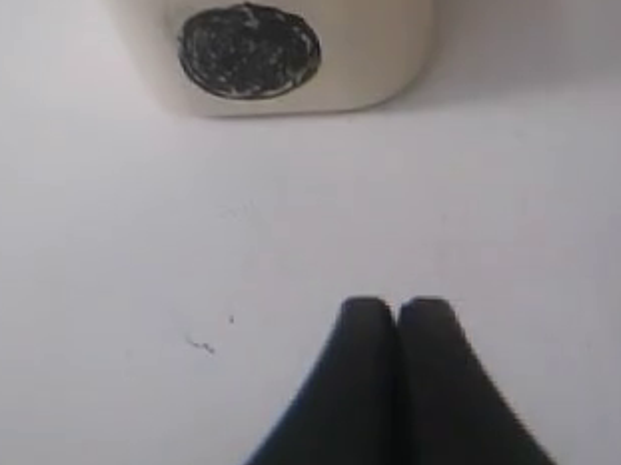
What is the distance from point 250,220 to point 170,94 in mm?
81

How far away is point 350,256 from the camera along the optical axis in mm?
439

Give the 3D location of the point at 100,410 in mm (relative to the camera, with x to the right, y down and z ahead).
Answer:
(-82, 69, 409)

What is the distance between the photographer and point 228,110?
49.3 cm

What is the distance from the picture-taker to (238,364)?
41.2 centimetres

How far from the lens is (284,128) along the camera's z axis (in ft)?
1.62

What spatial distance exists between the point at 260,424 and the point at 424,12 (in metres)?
0.21

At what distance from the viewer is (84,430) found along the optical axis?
1.326 feet

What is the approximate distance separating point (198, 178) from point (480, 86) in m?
0.15

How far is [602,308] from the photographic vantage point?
1.325ft

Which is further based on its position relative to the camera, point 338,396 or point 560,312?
point 560,312

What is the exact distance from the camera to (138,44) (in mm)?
462

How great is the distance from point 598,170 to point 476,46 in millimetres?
106

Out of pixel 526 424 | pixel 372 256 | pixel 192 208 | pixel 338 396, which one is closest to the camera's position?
pixel 338 396

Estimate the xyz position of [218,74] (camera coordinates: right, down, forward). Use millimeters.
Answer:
(-44, -75, 468)

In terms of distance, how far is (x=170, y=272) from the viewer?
44.8 cm

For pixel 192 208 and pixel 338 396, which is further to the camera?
pixel 192 208

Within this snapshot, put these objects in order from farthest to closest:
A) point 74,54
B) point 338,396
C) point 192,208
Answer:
point 74,54, point 192,208, point 338,396

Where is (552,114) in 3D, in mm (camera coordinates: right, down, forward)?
(119, -58, 476)

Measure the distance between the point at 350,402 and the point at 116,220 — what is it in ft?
1.28

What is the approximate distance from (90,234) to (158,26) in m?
0.10

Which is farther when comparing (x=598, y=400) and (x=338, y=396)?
(x=598, y=400)

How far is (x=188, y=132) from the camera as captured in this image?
50.2cm
